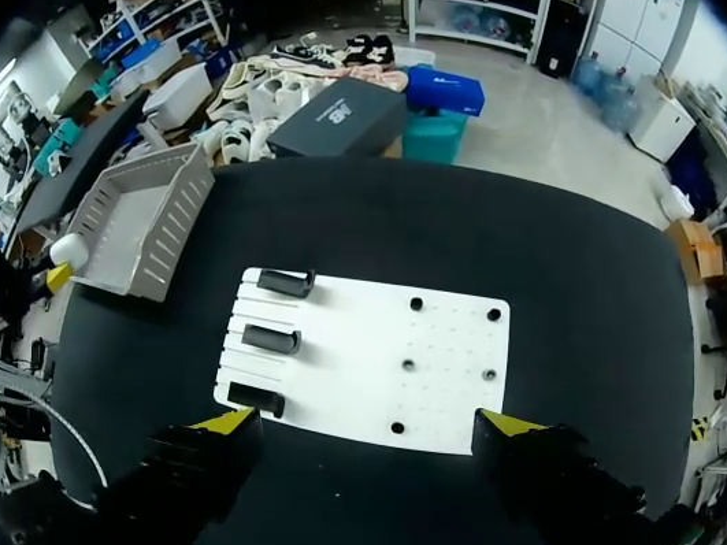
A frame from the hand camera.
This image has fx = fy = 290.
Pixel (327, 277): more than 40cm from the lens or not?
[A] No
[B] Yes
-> A
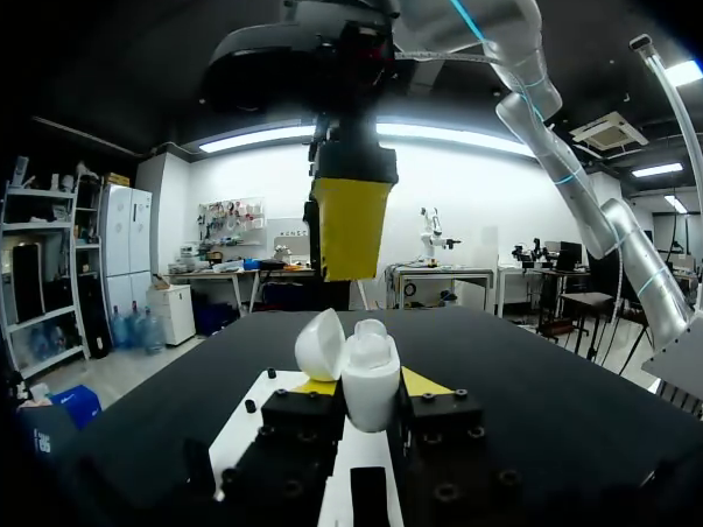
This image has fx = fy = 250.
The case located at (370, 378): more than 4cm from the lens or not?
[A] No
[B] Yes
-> B
